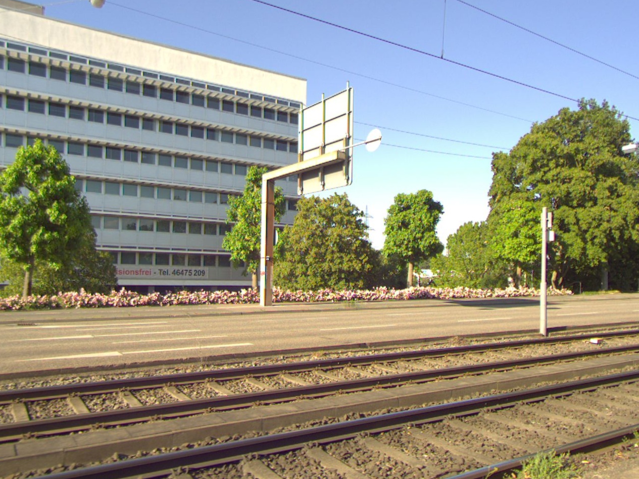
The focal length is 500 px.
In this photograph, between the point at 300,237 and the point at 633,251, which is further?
the point at 633,251

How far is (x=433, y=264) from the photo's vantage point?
68471 mm

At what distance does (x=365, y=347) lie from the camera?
34.9 ft

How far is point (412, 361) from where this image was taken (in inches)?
373

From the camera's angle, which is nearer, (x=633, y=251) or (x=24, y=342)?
(x=24, y=342)

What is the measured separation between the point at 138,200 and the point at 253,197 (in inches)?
1160

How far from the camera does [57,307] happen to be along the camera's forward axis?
1792 cm

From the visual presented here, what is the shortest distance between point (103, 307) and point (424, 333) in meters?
12.5

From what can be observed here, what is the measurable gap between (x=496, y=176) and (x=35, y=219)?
39084mm

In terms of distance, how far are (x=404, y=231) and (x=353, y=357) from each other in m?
22.4

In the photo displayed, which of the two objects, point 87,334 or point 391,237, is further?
point 391,237

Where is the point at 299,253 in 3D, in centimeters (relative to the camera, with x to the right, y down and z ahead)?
(-186, 124, 4441)

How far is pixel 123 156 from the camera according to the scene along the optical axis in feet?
163

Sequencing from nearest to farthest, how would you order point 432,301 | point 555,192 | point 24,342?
point 24,342 → point 432,301 → point 555,192

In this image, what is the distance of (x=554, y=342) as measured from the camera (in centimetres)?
1245

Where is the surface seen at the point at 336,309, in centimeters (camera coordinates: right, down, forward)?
(67, 284, 2111)

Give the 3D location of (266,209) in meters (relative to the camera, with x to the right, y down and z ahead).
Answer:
(-2.43, -1.30, 22.62)

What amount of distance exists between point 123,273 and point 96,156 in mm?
11699

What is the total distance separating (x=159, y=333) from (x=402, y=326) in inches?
270

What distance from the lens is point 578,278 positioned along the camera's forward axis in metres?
47.1

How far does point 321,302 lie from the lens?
23.2 meters

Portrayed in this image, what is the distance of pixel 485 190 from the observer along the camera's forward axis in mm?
47190

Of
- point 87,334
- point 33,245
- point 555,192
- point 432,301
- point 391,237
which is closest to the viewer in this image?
point 87,334
